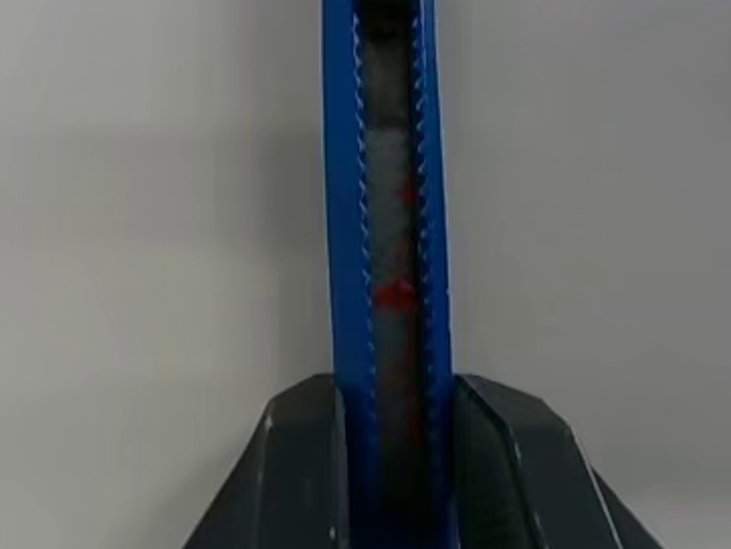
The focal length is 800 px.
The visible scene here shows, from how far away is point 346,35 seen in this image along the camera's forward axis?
0.316ft

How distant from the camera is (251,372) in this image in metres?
0.106

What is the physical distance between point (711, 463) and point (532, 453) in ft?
0.168

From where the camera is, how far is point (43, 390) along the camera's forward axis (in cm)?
10.5

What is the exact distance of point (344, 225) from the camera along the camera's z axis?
0.312ft

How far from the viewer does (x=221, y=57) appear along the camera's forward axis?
0.372 ft

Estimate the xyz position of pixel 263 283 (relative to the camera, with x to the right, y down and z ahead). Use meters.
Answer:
(-0.014, 0.001, 0.108)

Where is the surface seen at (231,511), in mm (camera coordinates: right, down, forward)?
(-12, 21, 69)

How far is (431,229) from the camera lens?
9.6 cm

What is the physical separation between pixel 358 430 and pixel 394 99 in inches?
1.57

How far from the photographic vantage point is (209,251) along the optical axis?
0.109 metres

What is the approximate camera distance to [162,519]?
3.98 inches

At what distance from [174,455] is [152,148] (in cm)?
4.2

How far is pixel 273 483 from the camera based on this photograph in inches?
2.76

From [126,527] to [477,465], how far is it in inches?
1.95

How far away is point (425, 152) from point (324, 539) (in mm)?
50

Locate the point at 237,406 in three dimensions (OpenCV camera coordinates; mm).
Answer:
(-17, 18, 105)
